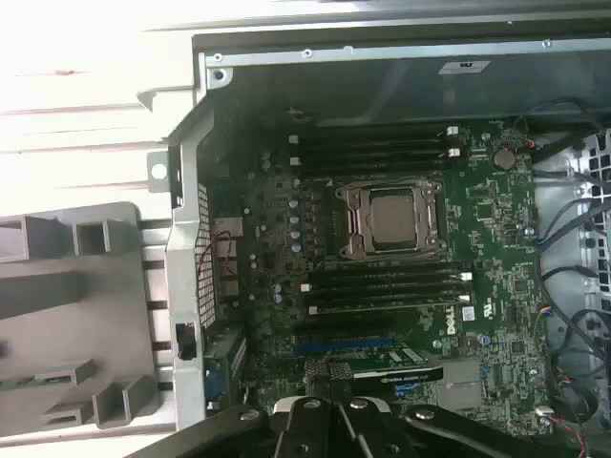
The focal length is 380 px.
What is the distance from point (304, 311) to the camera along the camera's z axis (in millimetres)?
356

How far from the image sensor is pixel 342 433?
11.6 cm

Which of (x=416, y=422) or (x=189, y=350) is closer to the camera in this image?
(x=416, y=422)

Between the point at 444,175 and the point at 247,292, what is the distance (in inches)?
8.63

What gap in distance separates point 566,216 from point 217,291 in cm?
34.5

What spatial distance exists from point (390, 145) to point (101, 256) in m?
0.297

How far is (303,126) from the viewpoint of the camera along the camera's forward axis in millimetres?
356

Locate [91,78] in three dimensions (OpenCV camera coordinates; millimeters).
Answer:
(-212, -155, 373)

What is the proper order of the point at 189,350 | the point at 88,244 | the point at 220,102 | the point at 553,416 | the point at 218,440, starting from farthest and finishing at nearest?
the point at 553,416 > the point at 88,244 > the point at 220,102 > the point at 189,350 > the point at 218,440

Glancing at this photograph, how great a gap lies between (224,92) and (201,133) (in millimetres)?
27

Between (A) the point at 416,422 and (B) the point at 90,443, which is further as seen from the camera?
(B) the point at 90,443

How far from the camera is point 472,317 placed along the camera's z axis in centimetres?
36.1

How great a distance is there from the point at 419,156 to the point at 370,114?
0.210ft

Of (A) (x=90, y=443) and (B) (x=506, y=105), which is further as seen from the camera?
(A) (x=90, y=443)

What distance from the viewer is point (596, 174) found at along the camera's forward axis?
36.5 centimetres

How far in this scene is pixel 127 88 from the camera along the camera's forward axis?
374 mm

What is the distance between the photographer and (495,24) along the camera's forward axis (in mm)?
217

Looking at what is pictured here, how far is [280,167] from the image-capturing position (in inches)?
14.15

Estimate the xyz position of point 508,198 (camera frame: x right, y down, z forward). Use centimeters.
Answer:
(20.0, -3.5, 36.7)

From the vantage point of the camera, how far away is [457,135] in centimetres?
35.5

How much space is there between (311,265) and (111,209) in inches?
7.92

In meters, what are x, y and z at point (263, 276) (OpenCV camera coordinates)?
(-0.037, 0.039, 0.355)

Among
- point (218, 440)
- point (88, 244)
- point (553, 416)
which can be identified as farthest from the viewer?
point (553, 416)
